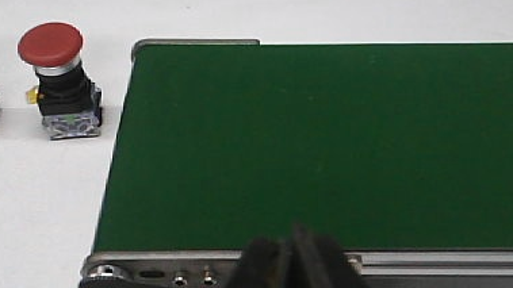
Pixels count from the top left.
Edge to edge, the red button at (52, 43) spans 4 cm.
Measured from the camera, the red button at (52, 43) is 41 cm away.
